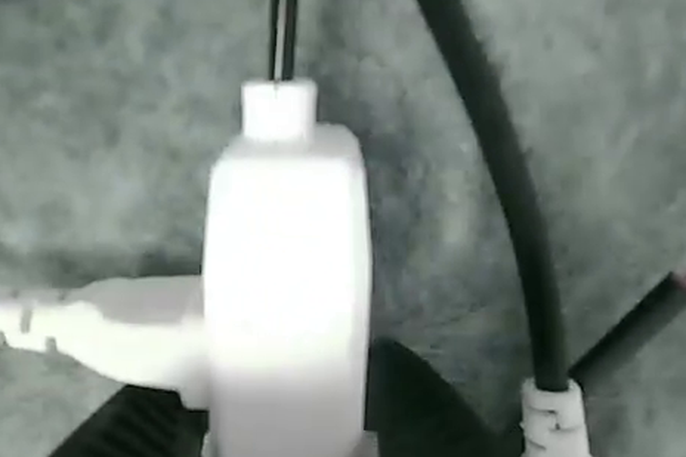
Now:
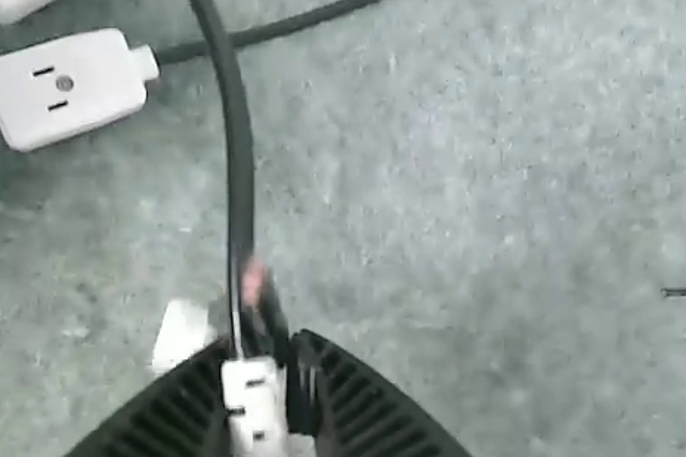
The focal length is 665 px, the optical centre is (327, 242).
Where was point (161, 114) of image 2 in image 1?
[4, 18]
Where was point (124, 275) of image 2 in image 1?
[3, 387]
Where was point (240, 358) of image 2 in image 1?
moved
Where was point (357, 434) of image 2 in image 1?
on the gripper
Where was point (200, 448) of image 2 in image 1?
on the gripper
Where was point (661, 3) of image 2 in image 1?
out of view
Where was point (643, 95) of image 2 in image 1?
out of view
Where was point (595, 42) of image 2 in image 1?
out of view
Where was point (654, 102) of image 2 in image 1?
out of view
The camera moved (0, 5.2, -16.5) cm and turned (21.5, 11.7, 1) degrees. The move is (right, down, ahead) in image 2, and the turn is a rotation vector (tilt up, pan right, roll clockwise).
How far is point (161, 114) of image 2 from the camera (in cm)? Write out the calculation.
Match in image 1: (4, 18)
Lens distortion: small
Without the rotation = (4, 18) rotated by (-21.5, -11.7, -1) degrees = (-163, 272)
Shift in x = -163 - 161 = -324 px
Pixels from centre = -163 - 327 = -490 px
Depth = (focal length * move right - pixels from centre * move ahead) / shift = (665 * 0 - (-490) * (-16.5)) / (-324) = (0 - 8085) / (-324) = -8085 / (-324) = 25.0 cm
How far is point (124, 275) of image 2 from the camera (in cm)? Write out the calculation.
Match in image 1: (3, 387)
Lens distortion: small
Without the rotation = (3, 387) rotated by (-21.5, -11.7, -1) degrees = (-272, 749)
Shift in y = 749 - 275 = 474 px
Pixels from centre = 749 - 242 = 507 px
Depth = (focal length * move down - pixels from centre * move ahead) / shift = (665 * 5.2 - 507 * (-16.5)) / 474 = (3458 - (-8365.5)) / 474 = 11823.5 / 474 = 24.9 cm
